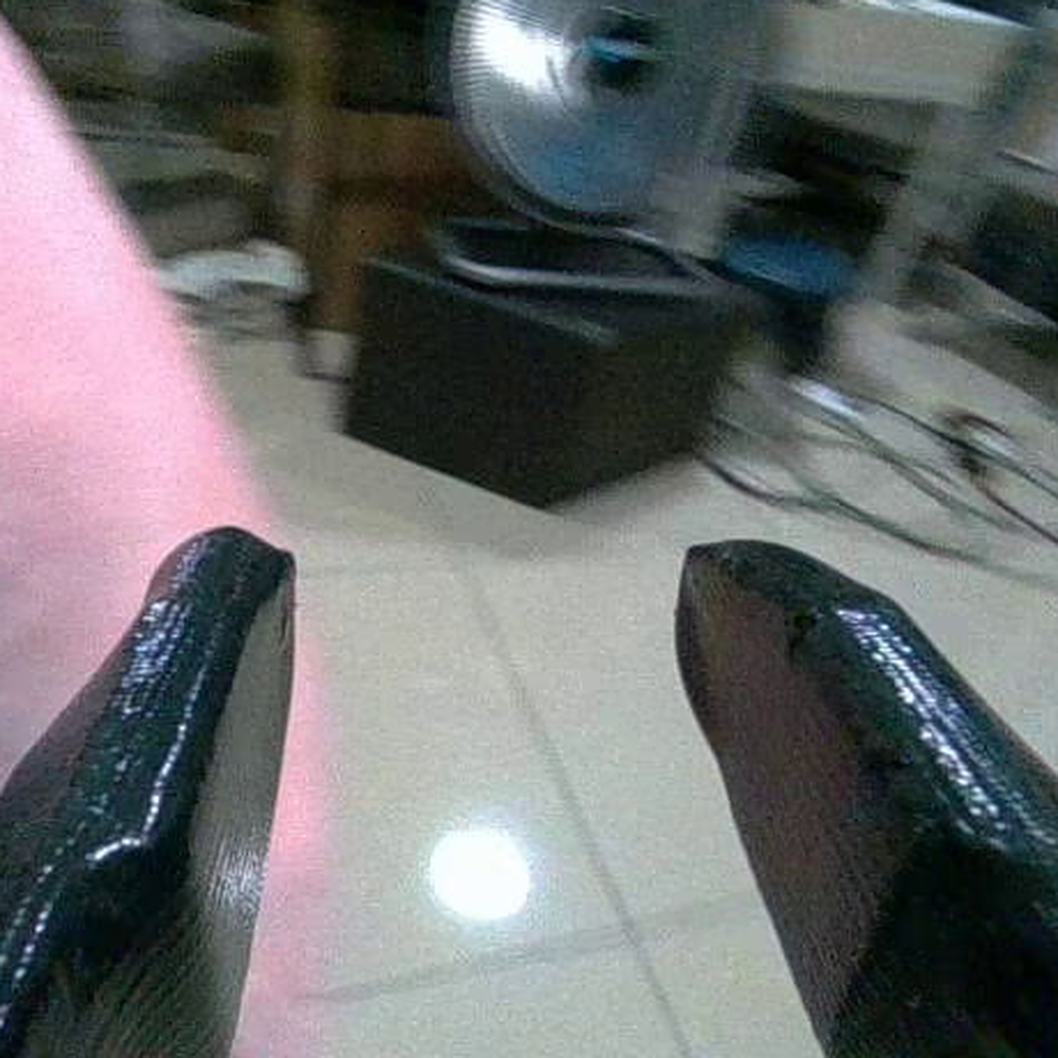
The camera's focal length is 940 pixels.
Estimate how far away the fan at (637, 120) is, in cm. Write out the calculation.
Actual size ≈ 35.9 cm
Opposite edges: (452, 111), (739, 126)
Size in pixels = sqrt((739 - 452)^2 + (126 - 111)^2) = 287 px
Distance = focal length * actual size / size in pixels = 940 * 35.9 / 287 = 117.6 cm
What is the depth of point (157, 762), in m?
0.06
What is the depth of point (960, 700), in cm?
6.7
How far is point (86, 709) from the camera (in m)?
0.07
